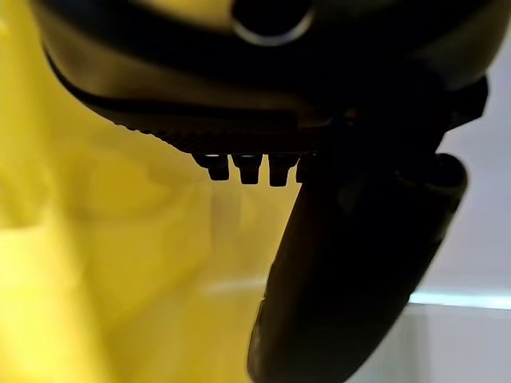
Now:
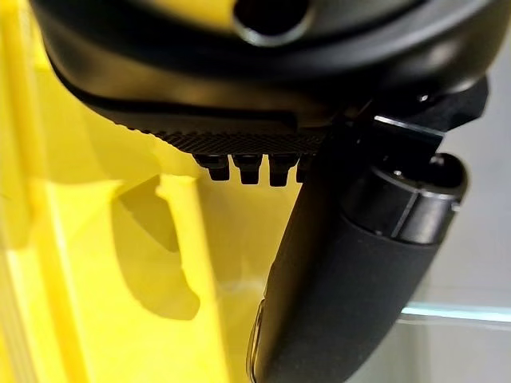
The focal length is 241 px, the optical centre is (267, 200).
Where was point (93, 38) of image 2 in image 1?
on the gripper
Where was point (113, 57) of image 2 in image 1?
on the gripper
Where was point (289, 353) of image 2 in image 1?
moved
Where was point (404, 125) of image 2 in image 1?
moved
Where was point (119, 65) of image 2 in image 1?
on the gripper
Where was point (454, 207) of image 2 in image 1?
on the gripper
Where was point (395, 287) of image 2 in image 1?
on the gripper
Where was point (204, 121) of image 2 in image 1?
on the gripper
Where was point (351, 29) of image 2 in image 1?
on the gripper
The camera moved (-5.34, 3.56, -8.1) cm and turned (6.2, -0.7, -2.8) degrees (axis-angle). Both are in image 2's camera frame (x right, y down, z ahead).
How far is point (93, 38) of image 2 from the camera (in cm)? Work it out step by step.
Same point in image 1: it moves with the camera, so can't triangulate
Estimated depth: about 4.5 cm
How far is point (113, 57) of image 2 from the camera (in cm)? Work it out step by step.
Same point in image 1: it moves with the camera, so can't triangulate
Estimated depth: about 4.8 cm
